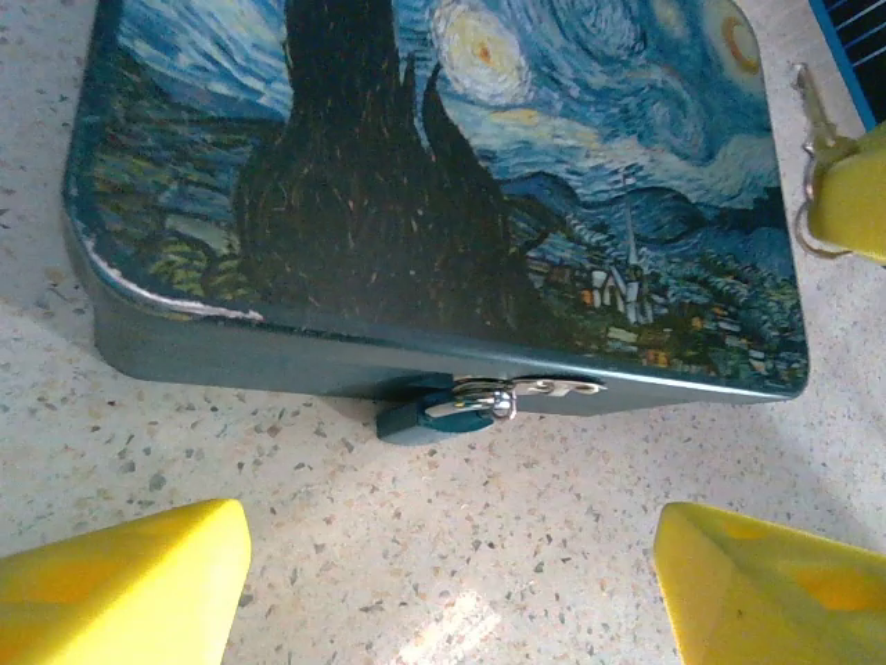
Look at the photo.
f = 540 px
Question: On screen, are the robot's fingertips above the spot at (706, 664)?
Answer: yes

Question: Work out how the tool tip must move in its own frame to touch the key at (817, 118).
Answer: 6.9 cm right, 6.3 cm up and 4.2 cm forward

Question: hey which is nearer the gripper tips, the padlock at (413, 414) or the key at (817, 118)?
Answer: padlock

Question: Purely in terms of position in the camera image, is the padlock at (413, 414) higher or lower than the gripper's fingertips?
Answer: higher

